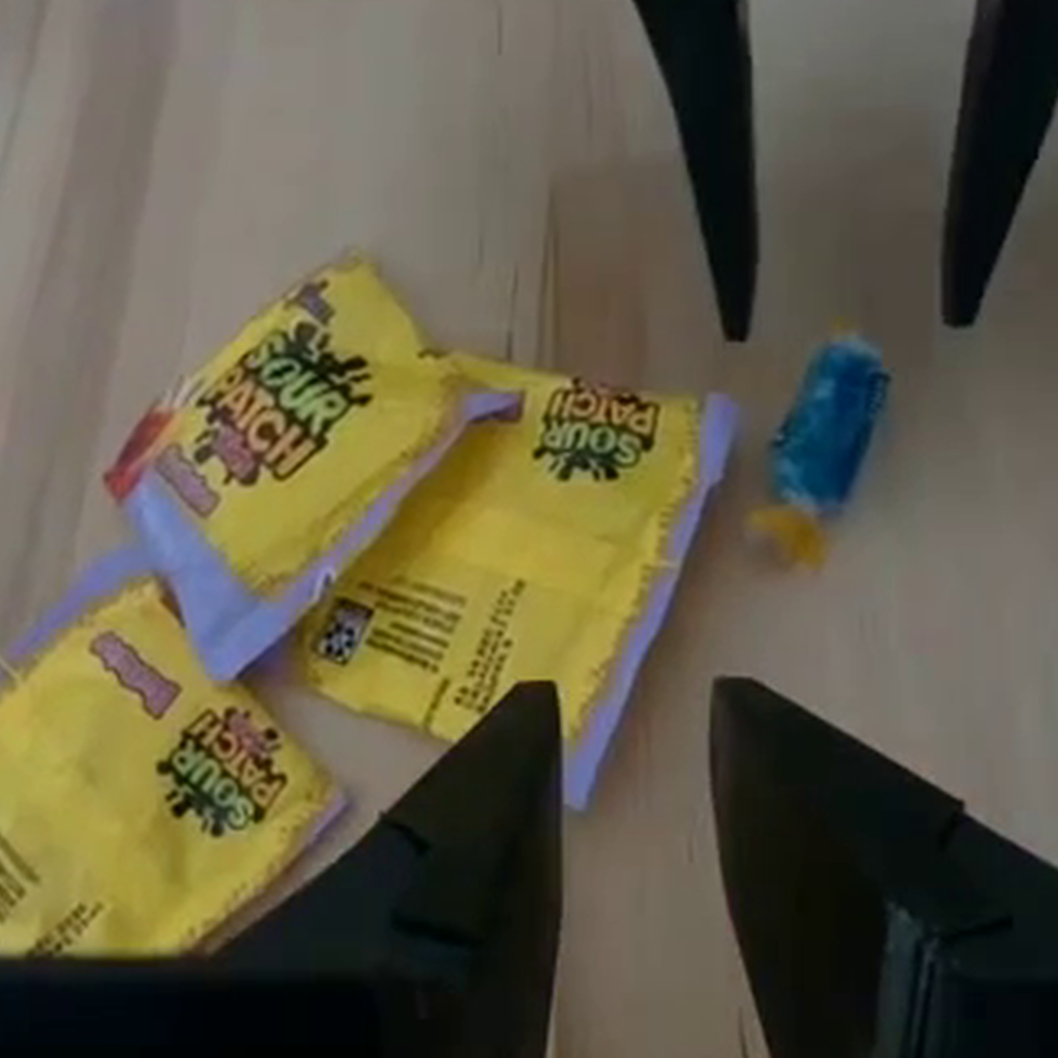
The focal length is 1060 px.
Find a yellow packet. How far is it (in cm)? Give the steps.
Pixel: (512, 581)
Opposite edges: (436, 734), (582, 382)
Size in pixels = √((582 − 436)² + (734 − 382)²) = 381 px
True size ≈ 7.2 cm
Depth = focal length × true size / size in pixels = 1060 × 7.2 / 381 = 20.0 cm
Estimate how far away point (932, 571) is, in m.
0.188
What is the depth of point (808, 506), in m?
0.191
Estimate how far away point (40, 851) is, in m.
0.199
